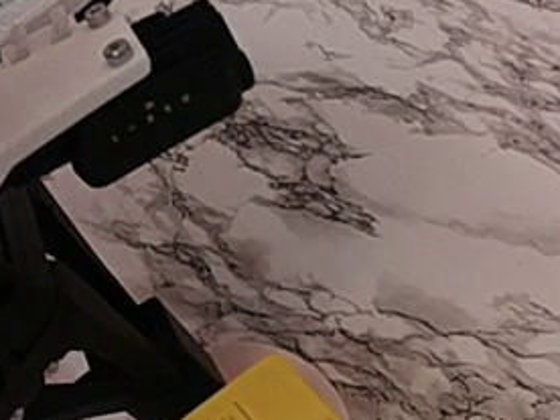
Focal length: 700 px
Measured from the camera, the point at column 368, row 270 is 359 mm away.
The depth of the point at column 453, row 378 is 317 mm.
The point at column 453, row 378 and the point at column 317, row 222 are 115 mm apart.
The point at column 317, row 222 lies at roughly 381 mm from the camera.
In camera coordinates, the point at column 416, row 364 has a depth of 323 mm.
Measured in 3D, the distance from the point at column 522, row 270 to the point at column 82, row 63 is 261 mm.
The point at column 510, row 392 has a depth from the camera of 308 mm.
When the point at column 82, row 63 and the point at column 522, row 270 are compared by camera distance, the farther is the point at column 522, row 270.
